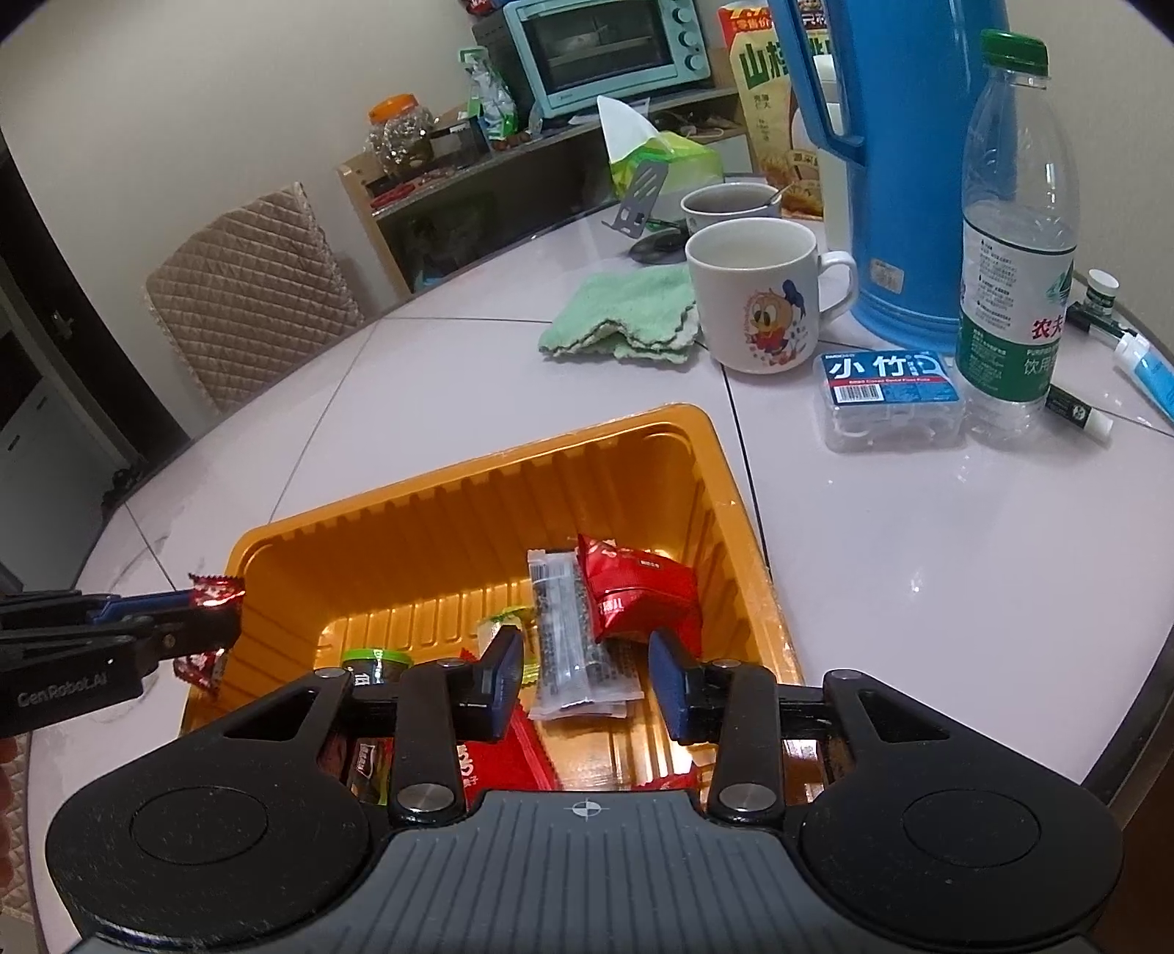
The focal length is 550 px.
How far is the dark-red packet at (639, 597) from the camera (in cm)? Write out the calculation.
Physical span ~ 3.6 cm
Endpoints: (632, 638), (647, 551)
Span in pixels = sqrt((647 - 632)**2 + (638 - 551)**2) = 88 px
Distance = focal length * physical span / span in pixels = 550 * 3.6 / 88 = 22.5 cm
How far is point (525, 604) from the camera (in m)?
0.28
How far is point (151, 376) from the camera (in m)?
1.12
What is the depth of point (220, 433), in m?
0.55
